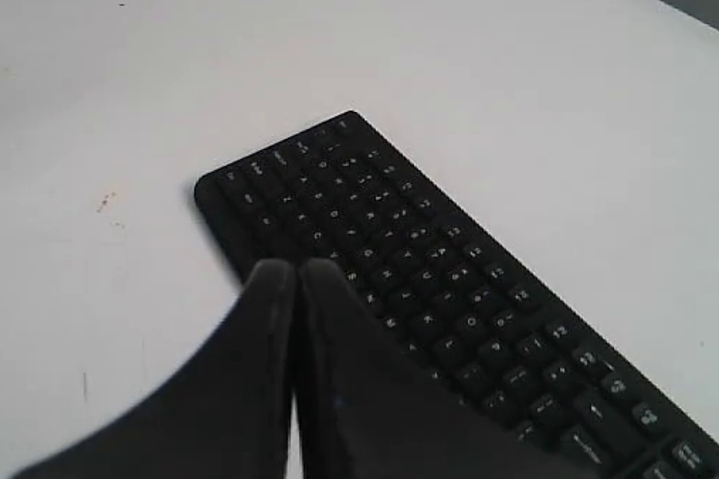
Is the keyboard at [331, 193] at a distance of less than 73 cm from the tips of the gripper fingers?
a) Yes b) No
a) Yes
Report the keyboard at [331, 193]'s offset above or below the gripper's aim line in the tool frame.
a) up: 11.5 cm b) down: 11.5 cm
b) down: 11.5 cm
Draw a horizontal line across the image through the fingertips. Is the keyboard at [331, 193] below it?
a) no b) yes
a) no
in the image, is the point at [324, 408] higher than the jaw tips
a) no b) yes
a) no
